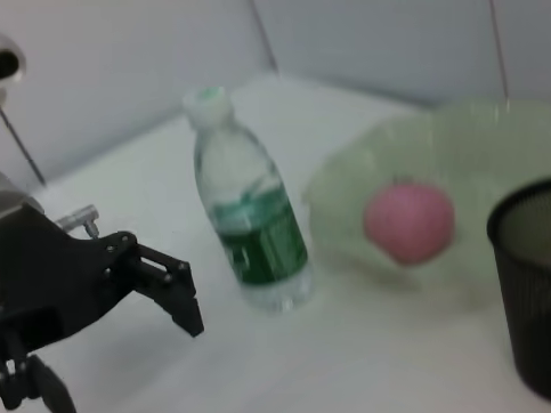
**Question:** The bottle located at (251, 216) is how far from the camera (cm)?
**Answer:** 47.8 centimetres.

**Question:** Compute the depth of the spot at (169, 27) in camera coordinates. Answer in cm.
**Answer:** 90.9 centimetres.

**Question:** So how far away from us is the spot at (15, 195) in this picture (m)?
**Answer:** 0.419 metres.

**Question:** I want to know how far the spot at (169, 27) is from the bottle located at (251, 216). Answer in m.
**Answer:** 0.509 metres.

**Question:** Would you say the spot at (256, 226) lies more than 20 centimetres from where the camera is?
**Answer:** Yes.

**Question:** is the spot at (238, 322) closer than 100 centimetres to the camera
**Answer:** Yes.

